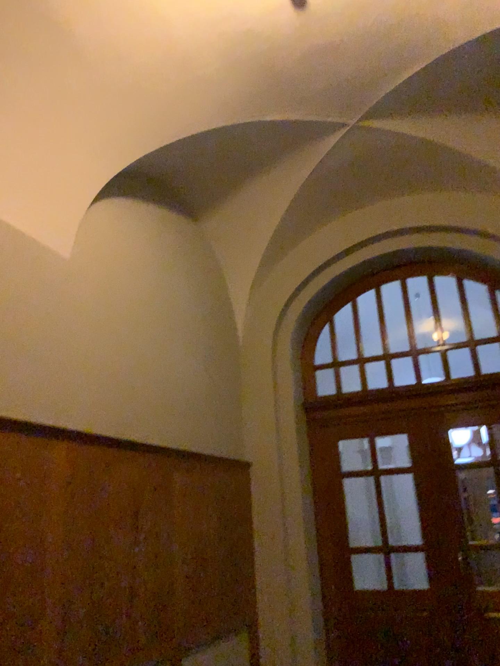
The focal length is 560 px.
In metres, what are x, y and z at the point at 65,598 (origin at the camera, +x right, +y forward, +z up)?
(-0.97, 2.93, -1.43)

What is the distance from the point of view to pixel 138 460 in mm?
3754

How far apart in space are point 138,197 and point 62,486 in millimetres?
2372

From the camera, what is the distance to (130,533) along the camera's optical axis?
3.52 meters

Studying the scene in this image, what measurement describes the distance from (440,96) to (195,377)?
2.96 meters

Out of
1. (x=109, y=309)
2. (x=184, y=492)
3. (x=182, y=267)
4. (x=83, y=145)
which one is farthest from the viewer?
(x=182, y=267)

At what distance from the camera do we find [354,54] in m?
3.83

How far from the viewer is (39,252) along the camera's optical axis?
3.27m

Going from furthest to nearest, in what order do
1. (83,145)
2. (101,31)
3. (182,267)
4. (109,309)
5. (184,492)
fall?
(182,267), (184,492), (109,309), (83,145), (101,31)

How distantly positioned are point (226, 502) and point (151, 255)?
7.30 ft

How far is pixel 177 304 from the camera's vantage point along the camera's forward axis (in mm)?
4734

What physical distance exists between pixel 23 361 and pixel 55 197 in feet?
3.47

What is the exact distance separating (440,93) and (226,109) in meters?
1.62

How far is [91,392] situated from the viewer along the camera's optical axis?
3471mm

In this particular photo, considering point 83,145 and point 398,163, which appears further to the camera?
point 398,163

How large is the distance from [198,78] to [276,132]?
101 cm

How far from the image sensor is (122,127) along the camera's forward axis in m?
3.68

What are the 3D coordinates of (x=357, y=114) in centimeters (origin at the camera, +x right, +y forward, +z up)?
(86, 445, 169)

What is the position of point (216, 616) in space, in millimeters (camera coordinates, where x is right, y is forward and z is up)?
(-255, 4340, -2265)

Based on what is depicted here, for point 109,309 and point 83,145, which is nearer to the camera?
point 83,145

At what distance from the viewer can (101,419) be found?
3523mm

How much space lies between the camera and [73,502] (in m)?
3.11
